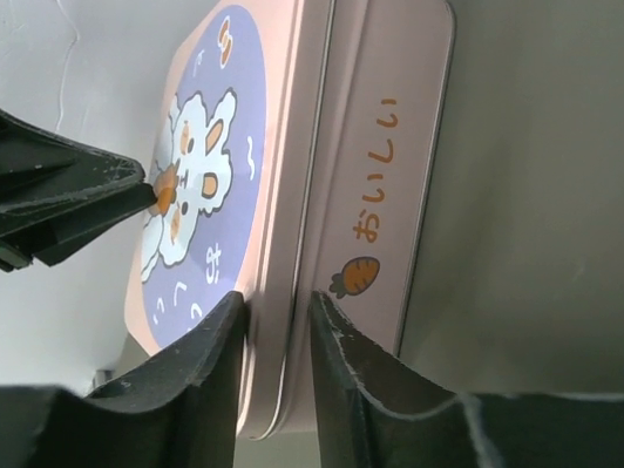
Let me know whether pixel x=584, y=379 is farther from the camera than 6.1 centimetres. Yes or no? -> yes
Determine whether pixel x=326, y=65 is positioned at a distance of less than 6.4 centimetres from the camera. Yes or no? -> no
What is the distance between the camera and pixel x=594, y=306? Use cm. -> 12.2 centimetres
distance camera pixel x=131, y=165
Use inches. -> 9.5 inches
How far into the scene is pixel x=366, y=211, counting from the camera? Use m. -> 0.160 metres
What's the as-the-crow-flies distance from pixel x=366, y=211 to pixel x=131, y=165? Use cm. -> 14.3 centimetres
